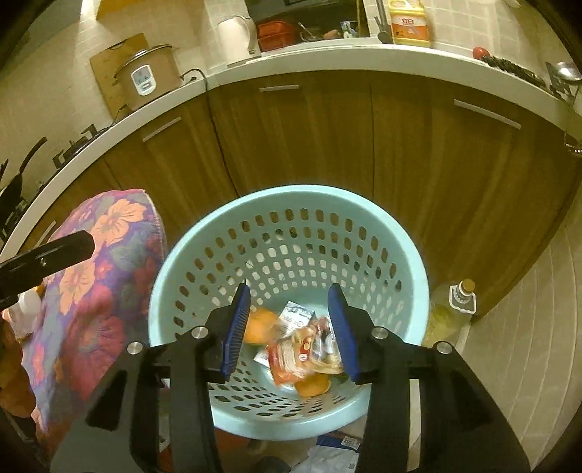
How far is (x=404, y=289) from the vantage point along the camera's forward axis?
7.00 inches

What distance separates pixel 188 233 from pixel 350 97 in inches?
16.71

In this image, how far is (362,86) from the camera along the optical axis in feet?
1.218

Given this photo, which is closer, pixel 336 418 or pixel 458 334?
pixel 336 418

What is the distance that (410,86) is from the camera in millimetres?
307

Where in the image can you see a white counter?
[327,58]

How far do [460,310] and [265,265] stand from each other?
1.679 feet

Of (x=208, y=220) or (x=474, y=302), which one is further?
(x=474, y=302)

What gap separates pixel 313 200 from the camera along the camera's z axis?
0.893 feet

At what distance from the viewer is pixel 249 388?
0.784 ft

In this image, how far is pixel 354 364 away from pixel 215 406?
0.125 metres

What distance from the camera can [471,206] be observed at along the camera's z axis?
38.1 cm

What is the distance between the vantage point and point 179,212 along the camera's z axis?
709 millimetres

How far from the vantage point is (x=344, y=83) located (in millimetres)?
392

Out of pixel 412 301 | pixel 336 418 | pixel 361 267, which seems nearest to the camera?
pixel 336 418

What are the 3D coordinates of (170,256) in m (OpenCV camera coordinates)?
(-0.141, 0.023, 0.235)

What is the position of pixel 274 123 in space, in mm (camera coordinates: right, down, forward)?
(-50, -341, 613)

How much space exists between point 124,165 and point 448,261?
975 millimetres
